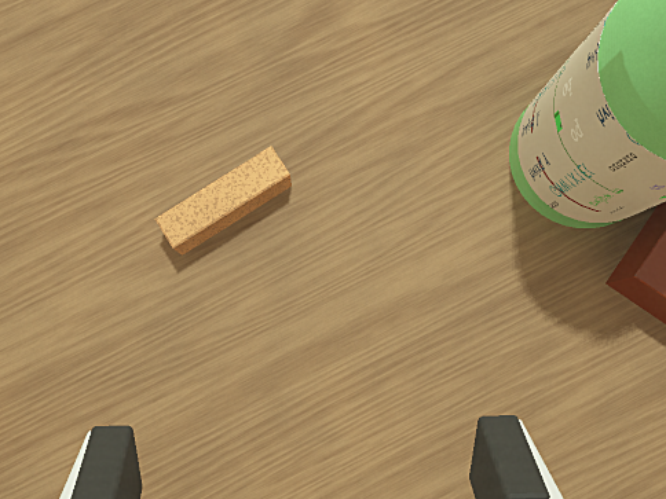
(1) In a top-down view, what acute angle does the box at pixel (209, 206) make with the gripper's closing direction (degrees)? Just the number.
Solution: 31
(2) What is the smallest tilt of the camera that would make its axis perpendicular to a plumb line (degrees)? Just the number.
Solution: 82
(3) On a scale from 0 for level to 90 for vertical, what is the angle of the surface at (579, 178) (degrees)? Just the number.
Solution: 90
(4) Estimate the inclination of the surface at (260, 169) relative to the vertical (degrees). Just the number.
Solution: 90
